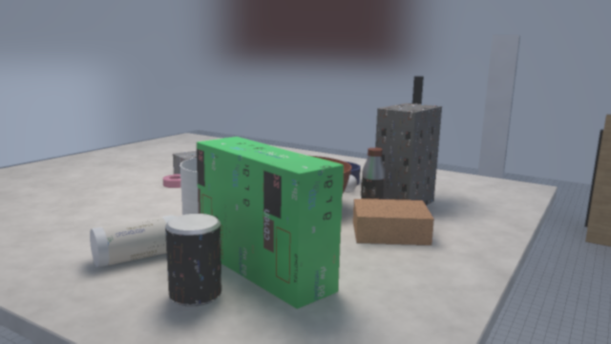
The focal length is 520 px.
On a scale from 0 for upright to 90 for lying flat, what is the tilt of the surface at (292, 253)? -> 0 deg
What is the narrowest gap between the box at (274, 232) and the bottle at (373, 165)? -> 27 cm
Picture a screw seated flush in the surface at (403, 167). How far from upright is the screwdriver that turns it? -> 90 deg
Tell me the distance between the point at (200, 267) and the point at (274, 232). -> 11 cm
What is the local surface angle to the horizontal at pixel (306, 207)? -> 90 deg
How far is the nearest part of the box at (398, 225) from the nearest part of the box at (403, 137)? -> 5 cm
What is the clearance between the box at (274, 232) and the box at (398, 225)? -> 16 cm
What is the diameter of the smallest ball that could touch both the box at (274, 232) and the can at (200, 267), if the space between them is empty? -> 5 cm
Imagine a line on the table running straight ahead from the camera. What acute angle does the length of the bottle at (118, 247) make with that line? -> 56 deg
